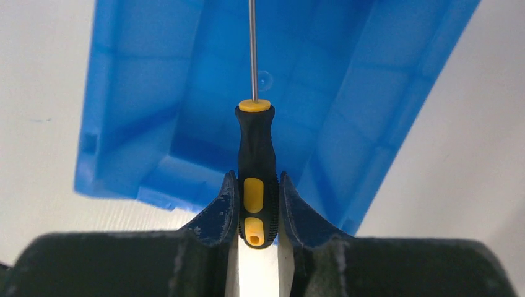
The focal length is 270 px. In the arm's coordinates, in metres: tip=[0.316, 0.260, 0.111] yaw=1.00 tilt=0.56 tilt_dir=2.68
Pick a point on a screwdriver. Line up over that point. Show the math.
Screwdriver: at (255, 142)
Spot straight below the gripper: (261, 178)
Gap right in the image ≈ -0.001 m
Gap up in the image ≈ 0.029 m
Image right, in the arm's axes = (cos(yaw), sin(yaw)) = (cos(1.00), sin(1.00)) = (0.540, 0.841)
Image up, in the arm's axes = (-sin(yaw), cos(yaw)) = (-0.841, 0.540)
Move = gap right × image right + gap up × image up = -0.001 × (0.540, 0.841) + 0.029 × (-0.841, 0.540) = (-0.025, 0.015) m
Goal = tip + move = (0.316, 0.260) + (-0.025, 0.015) = (0.291, 0.275) m
Length of the move = √((-0.025)² + 0.015²) = 0.029 m
Lined up already (within 0.02 m)? 0.029 ≥ 0.02, so no
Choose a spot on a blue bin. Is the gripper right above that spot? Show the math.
Blue bin: at (142, 93)
Spot straight below the gripper: (261, 178)
Gap right in the image ≈ -0.077 m
Gap up in the image ≈ 0.043 m
Image right, in the arm's axes = (cos(yaw), sin(yaw)) = (cos(1.00), sin(1.00)) = (0.540, 0.841)
Image up, in the arm's axes = (-sin(yaw), cos(yaw)) = (-0.841, 0.540)
Move = gap right × image right + gap up × image up = -0.077 × (0.540, 0.841) + 0.043 × (-0.841, 0.540) = (-0.078, -0.042) m
Goal = tip + move = (0.316, 0.260) + (-0.078, -0.042) = (0.238, 0.218) m
Length of the move = √((-0.078)² + (-0.042)²) = 0.089 m
Lined up (within 0.02 m)? 0.089 ≥ 0.02, so no
